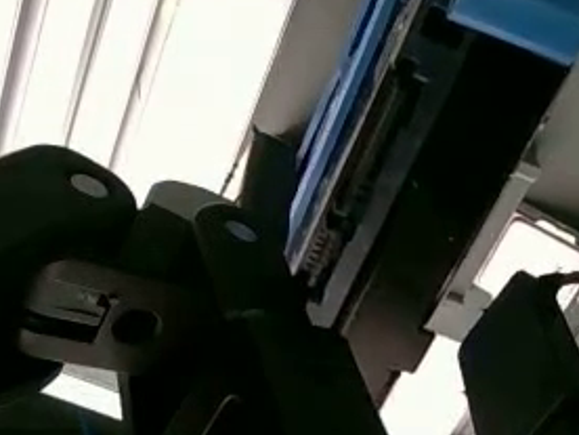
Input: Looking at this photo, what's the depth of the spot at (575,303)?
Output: 27.7 centimeters
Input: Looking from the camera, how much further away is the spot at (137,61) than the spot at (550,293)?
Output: 12.9 centimeters
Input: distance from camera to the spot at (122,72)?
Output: 27.7 centimeters
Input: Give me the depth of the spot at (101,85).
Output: 28.0 centimeters
